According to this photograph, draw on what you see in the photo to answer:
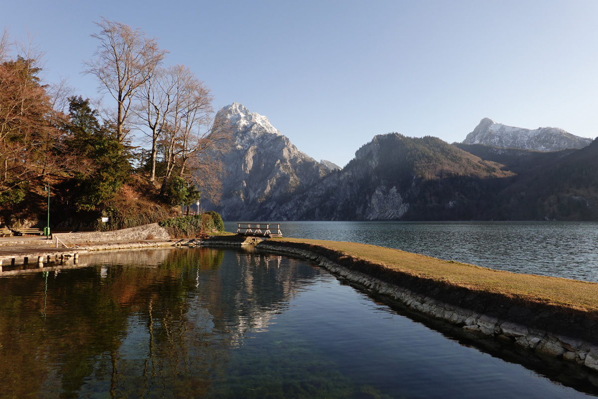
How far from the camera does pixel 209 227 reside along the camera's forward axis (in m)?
63.8

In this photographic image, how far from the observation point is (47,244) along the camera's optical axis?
36.6 meters

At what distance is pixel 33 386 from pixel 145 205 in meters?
47.1

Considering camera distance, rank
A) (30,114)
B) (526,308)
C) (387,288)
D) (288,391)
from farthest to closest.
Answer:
(30,114) → (387,288) → (526,308) → (288,391)

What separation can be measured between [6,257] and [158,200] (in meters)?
28.3

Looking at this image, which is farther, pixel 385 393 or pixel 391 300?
pixel 391 300

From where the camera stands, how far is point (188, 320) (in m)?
14.7

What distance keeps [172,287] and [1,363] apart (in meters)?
12.2

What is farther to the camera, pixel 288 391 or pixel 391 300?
pixel 391 300

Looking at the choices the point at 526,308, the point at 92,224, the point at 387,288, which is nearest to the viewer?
the point at 526,308

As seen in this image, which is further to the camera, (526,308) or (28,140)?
(28,140)

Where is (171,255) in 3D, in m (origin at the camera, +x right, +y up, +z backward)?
(-15.93, -7.02, -39.38)

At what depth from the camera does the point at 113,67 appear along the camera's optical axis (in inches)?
1932

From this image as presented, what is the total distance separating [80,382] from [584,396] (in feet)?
46.1

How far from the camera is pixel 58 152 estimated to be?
44.4 m

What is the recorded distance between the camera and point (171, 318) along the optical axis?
14.9 meters

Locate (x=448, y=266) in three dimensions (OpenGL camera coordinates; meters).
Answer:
(10.89, -4.89, -22.97)

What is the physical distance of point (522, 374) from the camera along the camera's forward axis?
1014cm

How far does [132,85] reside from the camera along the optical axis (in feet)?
165

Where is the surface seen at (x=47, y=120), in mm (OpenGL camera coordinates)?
(-34033, 10692, -42594)

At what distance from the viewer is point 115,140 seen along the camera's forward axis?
46875mm

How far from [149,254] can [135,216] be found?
1326cm

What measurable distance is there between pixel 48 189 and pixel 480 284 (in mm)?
45010
